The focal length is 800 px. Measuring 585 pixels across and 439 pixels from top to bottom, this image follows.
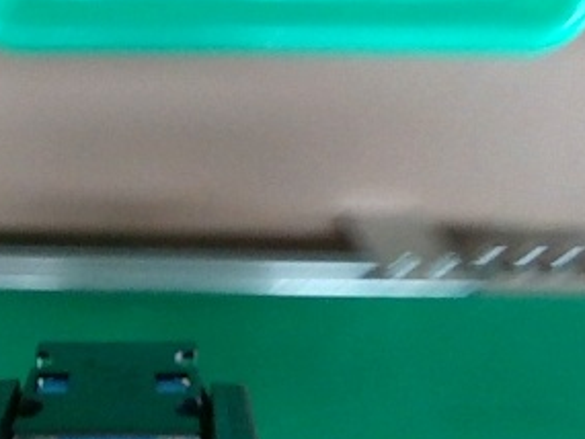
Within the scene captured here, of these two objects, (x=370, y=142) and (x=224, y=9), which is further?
(x=370, y=142)

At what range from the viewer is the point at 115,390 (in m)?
0.148

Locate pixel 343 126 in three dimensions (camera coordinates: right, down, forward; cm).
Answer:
(2.1, -4.0, 34.5)

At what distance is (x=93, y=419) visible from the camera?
0.458 feet

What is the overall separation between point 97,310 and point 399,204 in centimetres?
14.5

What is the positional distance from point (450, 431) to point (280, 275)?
9.1cm

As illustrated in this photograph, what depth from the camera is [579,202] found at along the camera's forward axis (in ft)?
1.218

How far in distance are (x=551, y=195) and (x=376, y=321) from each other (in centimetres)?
11.7

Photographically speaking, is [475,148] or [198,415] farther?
[475,148]

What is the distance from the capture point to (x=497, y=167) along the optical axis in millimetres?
360

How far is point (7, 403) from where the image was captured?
0.479 ft

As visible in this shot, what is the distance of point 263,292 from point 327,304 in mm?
23

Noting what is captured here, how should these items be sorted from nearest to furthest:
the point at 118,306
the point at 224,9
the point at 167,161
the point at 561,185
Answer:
1. the point at 118,306
2. the point at 224,9
3. the point at 167,161
4. the point at 561,185

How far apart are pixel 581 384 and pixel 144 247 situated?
183mm

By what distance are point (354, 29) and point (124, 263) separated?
12.5 cm

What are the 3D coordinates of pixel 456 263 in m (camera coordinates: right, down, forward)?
(0.061, 0.016, 0.316)

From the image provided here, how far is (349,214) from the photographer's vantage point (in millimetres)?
359

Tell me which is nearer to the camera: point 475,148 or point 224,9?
point 224,9

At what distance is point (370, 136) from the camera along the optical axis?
0.348 m

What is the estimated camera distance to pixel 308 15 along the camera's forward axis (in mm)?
310

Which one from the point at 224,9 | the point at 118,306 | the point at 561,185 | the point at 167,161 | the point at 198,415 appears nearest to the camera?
the point at 198,415

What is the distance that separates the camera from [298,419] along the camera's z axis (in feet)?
1.025

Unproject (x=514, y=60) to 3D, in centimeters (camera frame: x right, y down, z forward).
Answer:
(9.1, -6.7, 34.3)
